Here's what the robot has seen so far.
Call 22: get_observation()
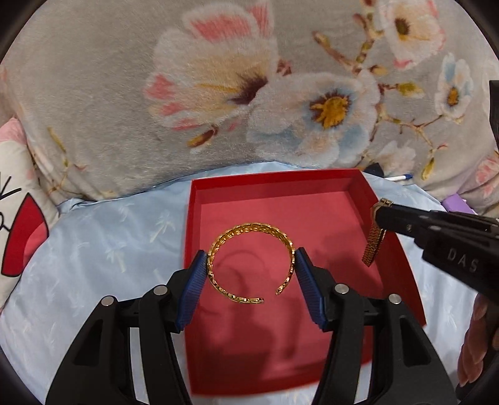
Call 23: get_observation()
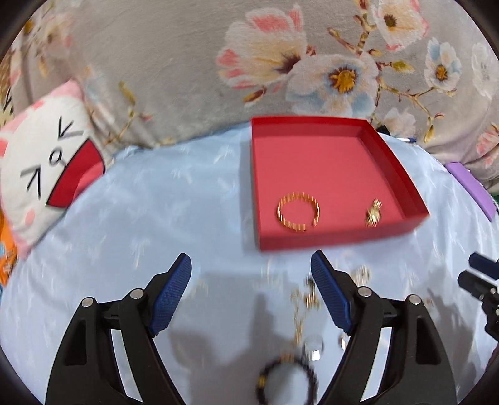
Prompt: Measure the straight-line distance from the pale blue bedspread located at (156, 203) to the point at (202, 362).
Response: 24.1 cm.

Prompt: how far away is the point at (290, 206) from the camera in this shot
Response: 25.9 cm.

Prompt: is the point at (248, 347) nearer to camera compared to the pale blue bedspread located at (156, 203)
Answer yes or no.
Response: Yes.

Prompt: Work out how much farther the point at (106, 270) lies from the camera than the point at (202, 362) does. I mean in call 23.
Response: 7.1 cm.

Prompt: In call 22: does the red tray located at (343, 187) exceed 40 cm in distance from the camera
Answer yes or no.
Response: No.

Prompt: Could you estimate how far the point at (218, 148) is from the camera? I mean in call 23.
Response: 37.3 cm.

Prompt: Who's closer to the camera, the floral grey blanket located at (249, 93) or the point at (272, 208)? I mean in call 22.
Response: The floral grey blanket located at (249, 93).

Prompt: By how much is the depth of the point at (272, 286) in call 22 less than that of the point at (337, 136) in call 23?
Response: 15.8 cm.

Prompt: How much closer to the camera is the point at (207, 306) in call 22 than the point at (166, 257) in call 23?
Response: 3.7 cm.

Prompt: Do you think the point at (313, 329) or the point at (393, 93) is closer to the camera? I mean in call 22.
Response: The point at (313, 329).

